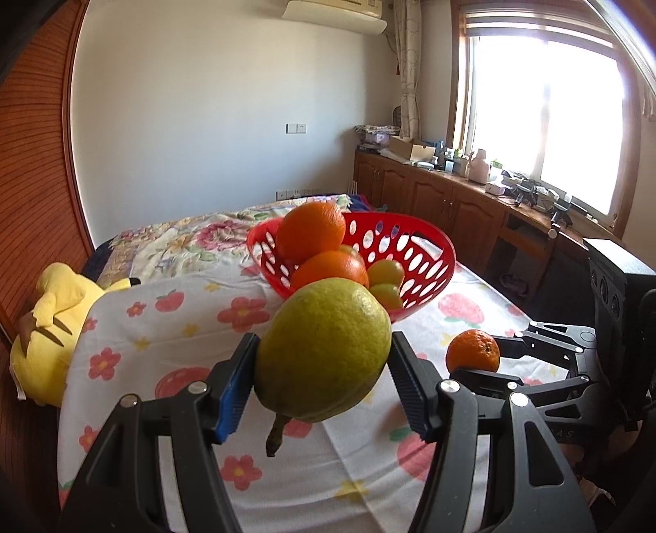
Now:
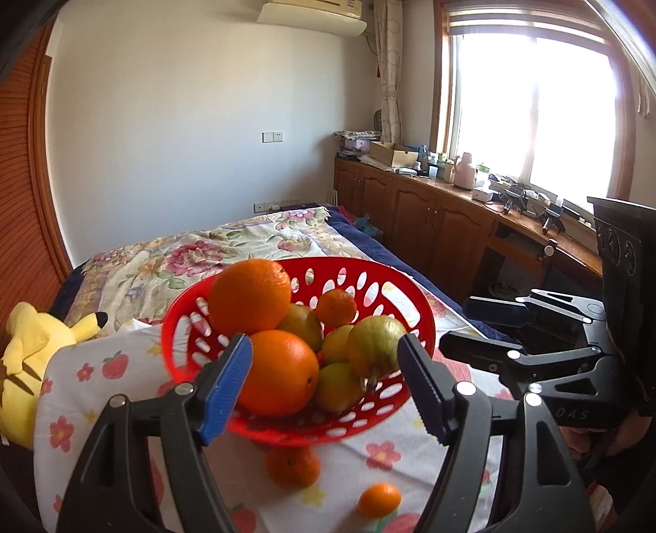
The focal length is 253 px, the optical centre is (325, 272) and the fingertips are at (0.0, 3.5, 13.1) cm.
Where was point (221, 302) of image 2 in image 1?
[292, 230]
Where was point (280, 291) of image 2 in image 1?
[339, 224]
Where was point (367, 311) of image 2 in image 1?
[400, 254]
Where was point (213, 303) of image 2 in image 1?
[281, 235]
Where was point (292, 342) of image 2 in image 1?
[351, 258]
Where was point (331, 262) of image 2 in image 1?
[371, 216]
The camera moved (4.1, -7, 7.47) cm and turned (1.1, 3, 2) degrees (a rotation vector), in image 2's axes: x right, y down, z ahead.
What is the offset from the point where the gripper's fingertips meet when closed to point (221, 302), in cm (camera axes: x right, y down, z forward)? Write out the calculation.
In image 1: (292, 230)
Lens distortion: small
Without the rotation = (292, 230) rotated by (-1.1, -3, -2) degrees = (277, 236)
Parallax in y = 236 - 302 = -66 px
Pixels from centre = 236 - 272 = -36 px
Depth = (focal length · move down - pixels from centre · move ahead) / parallax = (253 · (-7) - (-36) · 7.47) / (-66) = (-1771 - (-268.92)) / (-66) = -1502.08 / (-66) = 22.8 cm
Right of the camera ≈ -10.1 cm
Down from the camera ≈ 2.9 cm
From the fingertips = (right, down, depth) - fingertips = (-10.1, 2.9, 22.8) - (0.0, 3.5, 13.1) = (-10.1, -0.6, 9.7) cm
Between the fingers? no
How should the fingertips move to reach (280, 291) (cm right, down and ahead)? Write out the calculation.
In image 1: (339, 224)
Lens distortion: small
Without the rotation = (339, 224) rotated by (-1.1, -3, -2) degrees = (324, 229)
Parallax in y = 229 - 291 = -62 px
Pixels from centre = 229 - 272 = -43 px
Depth = (focal length · move down - pixels from centre · move ahead) / parallax = (253 · (-7) - (-43) · 7.47) / (-62) = (-1771 - (-321.21)) / (-62) = -1449.79 / (-62) = 23.4 cm
Right of the camera = (x - centre x) · depth / focal length = (280 - 325) · 23.4 / 253 = -4.2 cm
Down from the camera = (y - centre y) · depth / focal length = (291 - 272) · 23.4 / 253 = 1.8 cm
From the fingertips = (right, down, depth) - fingertips = (-4.2, 1.8, 23.4) - (0.0, 3.5, 13.1) = (-4.2, -1.7, 10.3) cm
Between the fingers? no
